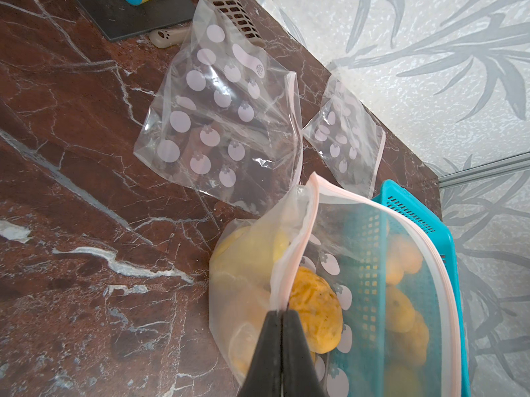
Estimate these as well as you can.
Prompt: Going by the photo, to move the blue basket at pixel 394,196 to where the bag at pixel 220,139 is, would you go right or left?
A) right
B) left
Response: B) left

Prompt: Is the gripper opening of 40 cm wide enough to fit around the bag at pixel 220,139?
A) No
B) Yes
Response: B) Yes

